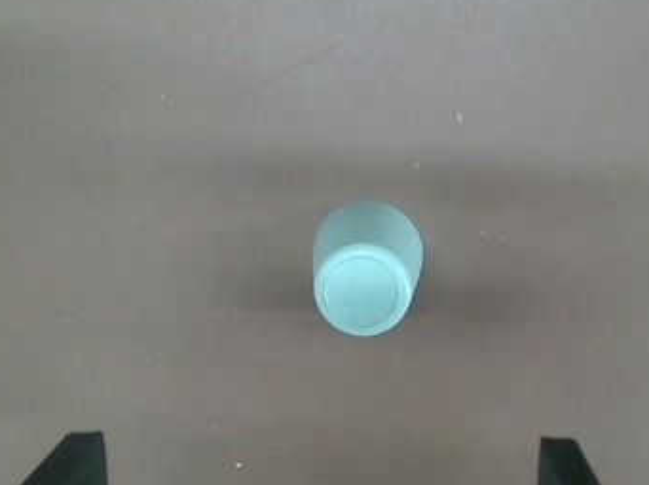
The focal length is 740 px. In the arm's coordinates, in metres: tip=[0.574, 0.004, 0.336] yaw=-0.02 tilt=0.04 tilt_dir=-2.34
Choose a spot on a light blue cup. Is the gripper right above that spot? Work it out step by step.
Light blue cup: at (367, 243)
Going straight down, the gripper lands at: (372, 206)
Offset right in the image ≈ -0.001 m
Offset up in the image ≈ -0.011 m
Image right, in the arm's axes = (cos(yaw), sin(yaw)) = (cos(-0.02), sin(-0.02)) = (1.000, -0.020)
Image up, in the arm's axes = (-sin(yaw), cos(yaw)) = (0.020, 1.000)
Move = offset right × image right + offset up × image up = -0.001 × (1.000, -0.020) + (-0.011) × (0.020, 1.000) = (-0.001, -0.011) m
Target = tip + move = (0.574, 0.004) + (-0.001, -0.011) = (0.573, -0.007) m
Length of the move = √((-0.001)² + (-0.011)²) = 0.011 m
Lined up (within 0.02 m)? 0.011 < 0.02, so yes
